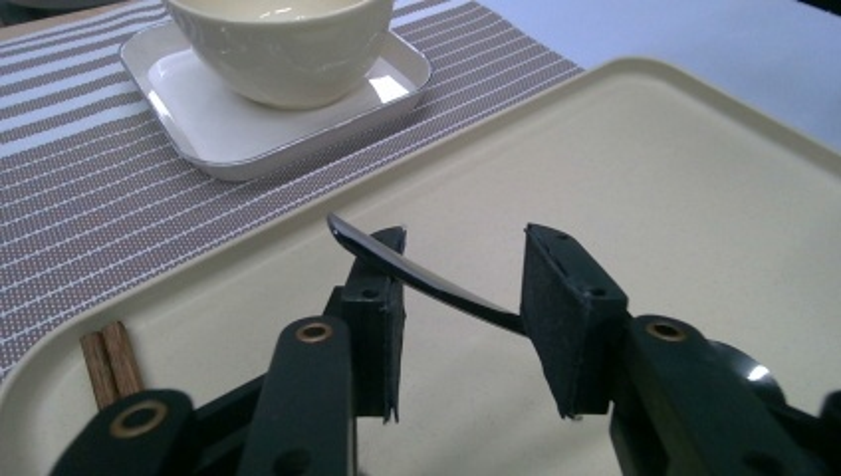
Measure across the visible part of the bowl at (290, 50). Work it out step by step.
Physical span ≈ 9.1 cm
Edge pixels: (197, 54), (377, 54)
Span in pixels = 377 − 197 = 180 px
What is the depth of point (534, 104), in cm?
25.3
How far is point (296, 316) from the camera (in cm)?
17.2
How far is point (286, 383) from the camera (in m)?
0.06
